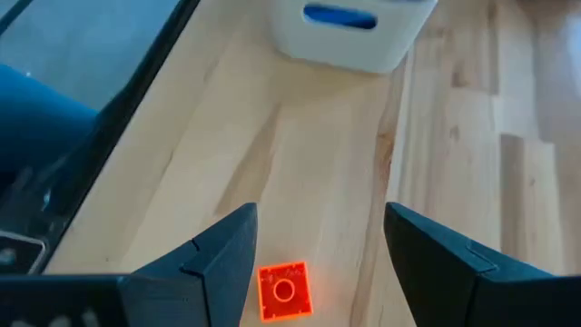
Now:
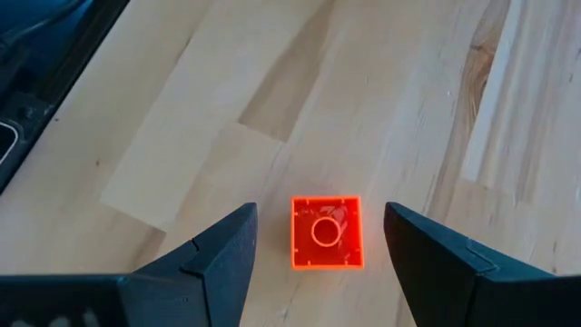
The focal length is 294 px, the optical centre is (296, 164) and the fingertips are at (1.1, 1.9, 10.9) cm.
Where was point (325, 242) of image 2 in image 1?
[284, 298]
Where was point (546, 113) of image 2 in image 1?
[435, 179]
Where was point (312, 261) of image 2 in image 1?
[276, 313]
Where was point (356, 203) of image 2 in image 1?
[303, 266]
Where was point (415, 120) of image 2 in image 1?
[344, 197]
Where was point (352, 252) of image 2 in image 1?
[304, 302]
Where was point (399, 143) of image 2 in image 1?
[333, 216]
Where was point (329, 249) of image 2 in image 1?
[287, 303]
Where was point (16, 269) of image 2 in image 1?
out of view
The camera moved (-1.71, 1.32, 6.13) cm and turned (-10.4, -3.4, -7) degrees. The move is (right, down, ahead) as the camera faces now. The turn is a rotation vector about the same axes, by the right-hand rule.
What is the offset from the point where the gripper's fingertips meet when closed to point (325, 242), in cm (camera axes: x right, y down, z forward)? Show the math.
Same point in image 1: (284, 298)
Lens distortion: small
With the camera's turn undone = (284, 298) rotated by (10.4, 3.4, 7) degrees = (290, 237)
Shift in x = 290 − 325 = -35 px
Pixels from centre = 290 − 296 = -6 px
Depth = (focal length × move right − pixels from centre × move ahead) / shift = (294 × (-1.71) − (-6) × 6.13) / (-35) = (-502.74 − (-36.78)) / (-35) = -465.96 / (-35) = 13.3 cm
Right of the camera = (x − centre x) × depth / focal length = (325 − 296) × 13.3 / 294 = 1.3 cm
Down from the camera = (y − centre y) × depth / focal length = (242 − 164) × 13.3 / 294 = 3.5 cm
From the fingertips = (right, down, depth) − fingertips = (1.3, 3.5, 13.3) − (1.1, 1.9, 10.9) = (0.2, 1.6, 2.4) cm
Between the fingers? no
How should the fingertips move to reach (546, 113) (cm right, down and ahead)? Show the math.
Same point in image 1: (435, 179)
Lens distortion: small
With the camera's turn undone = (435, 179) rotated by (10.4, 3.4, 7) degrees = (458, 144)
Shift in x = 458 − 546 = -88 px
Pixels from centre = 458 − 296 = 162 px
Depth = (focal length × move right − pixels from centre × move ahead) / shift = (294 × (-1.71) − 162 × 6.13) / (-88) = (-502.74 − 993.06) / (-88) = -1495.8 / (-88) = 17.0 cm
Right of the camera ≈ 14.6 cm
Down from the camera ≈ -3.0 cm
From the fingertips = (right, down, depth) − fingertips = (14.6, -3.0, 17.0) − (1.1, 1.9, 10.9) = (13.5, -4.9, 6.1) cm
Between the fingers? no
